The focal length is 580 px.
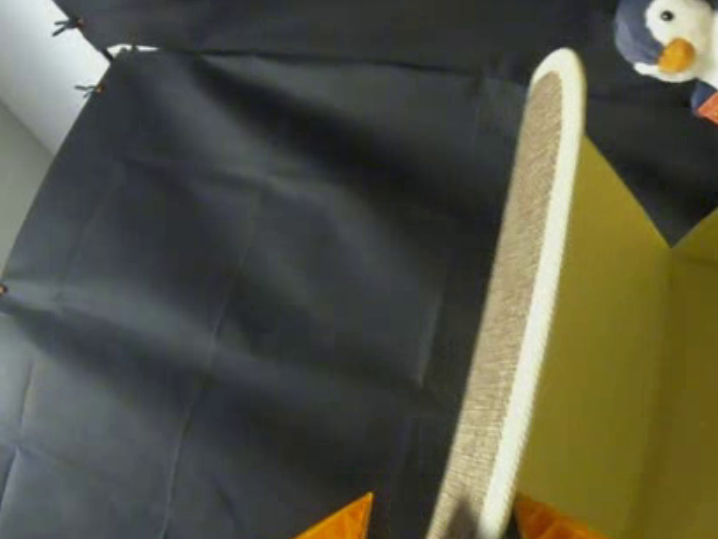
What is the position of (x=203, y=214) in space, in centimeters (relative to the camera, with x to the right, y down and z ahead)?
(-29.6, -11.8, 105.9)

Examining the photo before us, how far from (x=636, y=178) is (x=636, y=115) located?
0.412ft

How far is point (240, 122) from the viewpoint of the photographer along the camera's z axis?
110.9cm

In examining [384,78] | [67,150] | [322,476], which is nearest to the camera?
[322,476]

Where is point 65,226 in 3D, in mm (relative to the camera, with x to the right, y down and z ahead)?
(-632, -101, 1125)

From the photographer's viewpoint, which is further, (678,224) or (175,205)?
(175,205)

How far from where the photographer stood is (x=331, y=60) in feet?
3.477

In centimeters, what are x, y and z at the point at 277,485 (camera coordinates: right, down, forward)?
(-14.0, 39.5, 86.5)

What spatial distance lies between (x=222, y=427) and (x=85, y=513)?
14.27 inches

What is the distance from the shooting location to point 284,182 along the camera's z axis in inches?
41.20

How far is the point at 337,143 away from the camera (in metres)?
1.051

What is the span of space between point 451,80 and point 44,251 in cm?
91.9

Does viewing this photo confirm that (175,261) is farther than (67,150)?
No

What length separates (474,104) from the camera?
975 millimetres

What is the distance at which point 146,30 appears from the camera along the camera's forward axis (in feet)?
3.911

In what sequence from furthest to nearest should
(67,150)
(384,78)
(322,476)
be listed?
(67,150)
(384,78)
(322,476)

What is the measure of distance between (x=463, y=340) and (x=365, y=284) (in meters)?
0.194

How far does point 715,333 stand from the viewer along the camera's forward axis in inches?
11.49

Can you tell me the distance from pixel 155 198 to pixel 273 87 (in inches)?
13.55

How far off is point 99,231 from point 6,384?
42.0 cm

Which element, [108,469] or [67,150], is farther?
[67,150]

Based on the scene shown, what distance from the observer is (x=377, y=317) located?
3.056 ft

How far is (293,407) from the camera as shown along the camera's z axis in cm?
90.6
